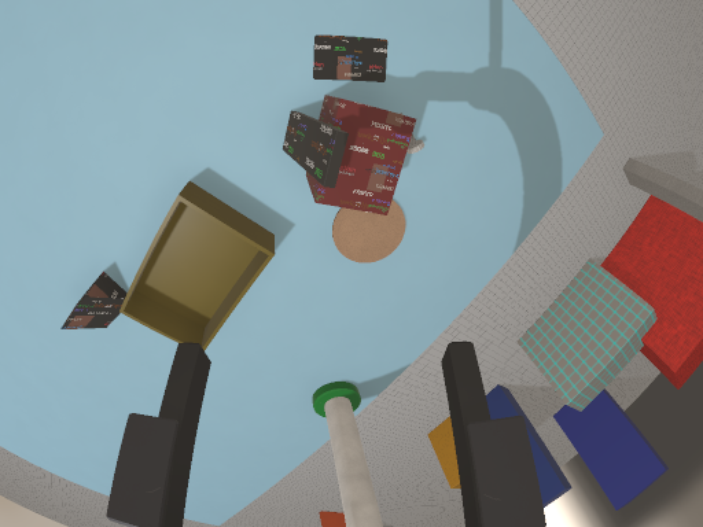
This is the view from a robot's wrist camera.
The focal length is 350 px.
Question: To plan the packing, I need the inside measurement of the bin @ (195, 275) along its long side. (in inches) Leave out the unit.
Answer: 7.0

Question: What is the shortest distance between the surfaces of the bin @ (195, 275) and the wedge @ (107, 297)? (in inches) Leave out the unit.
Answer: 0.4

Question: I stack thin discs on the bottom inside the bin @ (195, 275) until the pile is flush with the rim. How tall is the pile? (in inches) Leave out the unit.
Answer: 2.0

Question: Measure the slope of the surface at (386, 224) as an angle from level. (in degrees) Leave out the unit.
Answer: 0

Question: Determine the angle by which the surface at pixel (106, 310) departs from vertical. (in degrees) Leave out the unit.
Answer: 43

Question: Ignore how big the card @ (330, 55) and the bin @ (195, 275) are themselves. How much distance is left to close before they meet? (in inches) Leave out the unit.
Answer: 7.3

